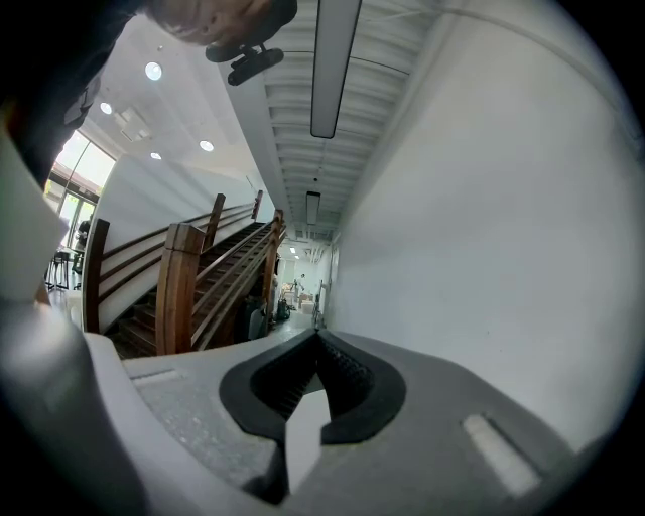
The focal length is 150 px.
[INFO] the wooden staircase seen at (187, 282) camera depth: 0.77 m
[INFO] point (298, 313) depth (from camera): 3.84 m
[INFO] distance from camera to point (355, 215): 2.00 m
